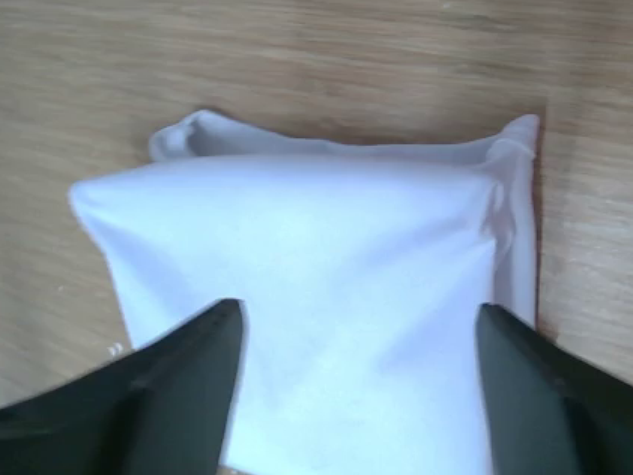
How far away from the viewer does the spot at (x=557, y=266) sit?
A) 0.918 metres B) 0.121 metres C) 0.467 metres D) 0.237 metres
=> D
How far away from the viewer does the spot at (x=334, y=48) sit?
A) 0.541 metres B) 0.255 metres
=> B
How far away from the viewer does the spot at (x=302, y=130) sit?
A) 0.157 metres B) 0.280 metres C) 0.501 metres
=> B
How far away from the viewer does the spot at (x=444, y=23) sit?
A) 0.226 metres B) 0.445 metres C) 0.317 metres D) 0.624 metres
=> A
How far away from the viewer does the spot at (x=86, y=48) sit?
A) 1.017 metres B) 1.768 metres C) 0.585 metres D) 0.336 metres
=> D
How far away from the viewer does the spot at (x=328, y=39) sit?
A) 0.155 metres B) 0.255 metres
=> B
